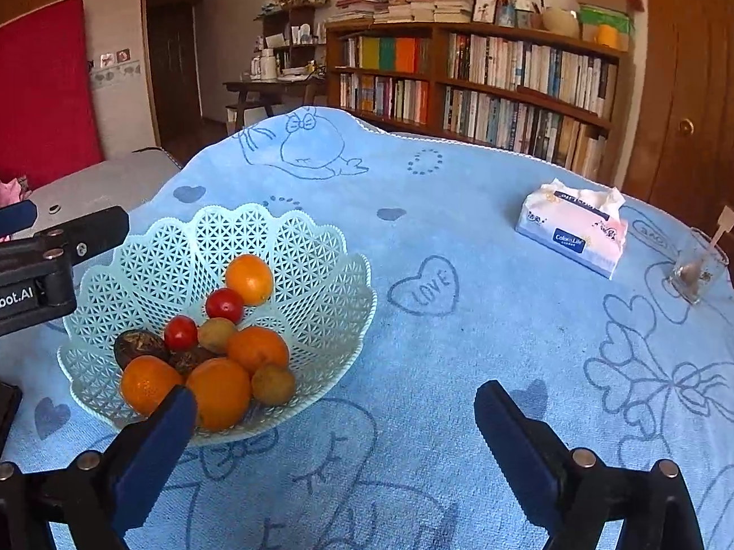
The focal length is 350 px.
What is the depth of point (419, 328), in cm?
25.5
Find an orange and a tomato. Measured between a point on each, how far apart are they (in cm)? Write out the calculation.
Orange: pixel (249, 277), depth ≈ 25.8 cm
Tomato: pixel (224, 303), depth ≈ 24.0 cm
Difference in the image plane ≈ 2.3 cm
Depth difference = 25.8 - 24.0 = 1.8 cm
Total distance = sqrt(difference in the image plane^2 + depth difference^2) = sqrt(2.3^2 + 1.8^2) = 2.9 cm
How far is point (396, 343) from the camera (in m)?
0.244
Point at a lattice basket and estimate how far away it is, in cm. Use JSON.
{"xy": [164, 272], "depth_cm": 27.2}
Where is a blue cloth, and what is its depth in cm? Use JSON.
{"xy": [378, 501], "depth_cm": 15.9}
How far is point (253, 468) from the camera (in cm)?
17.0
